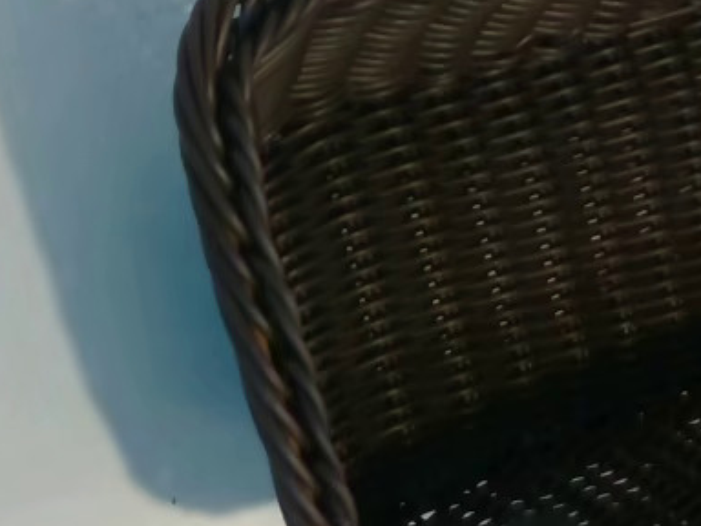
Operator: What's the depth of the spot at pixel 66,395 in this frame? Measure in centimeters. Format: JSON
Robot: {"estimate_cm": 31.1}
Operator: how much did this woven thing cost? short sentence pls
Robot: I can't tell its price from the photo.
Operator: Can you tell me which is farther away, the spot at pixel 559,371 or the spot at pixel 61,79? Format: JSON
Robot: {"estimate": "spot at pixel 559,371"}
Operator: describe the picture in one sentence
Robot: A close-up looking into a dark brown woven basket with a twisted rim, casting a bluish shadow on a pale surface.
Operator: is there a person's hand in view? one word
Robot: No
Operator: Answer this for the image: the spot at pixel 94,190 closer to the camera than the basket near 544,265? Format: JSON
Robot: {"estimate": true}
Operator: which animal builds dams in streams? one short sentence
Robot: Beavers build dams in streams.
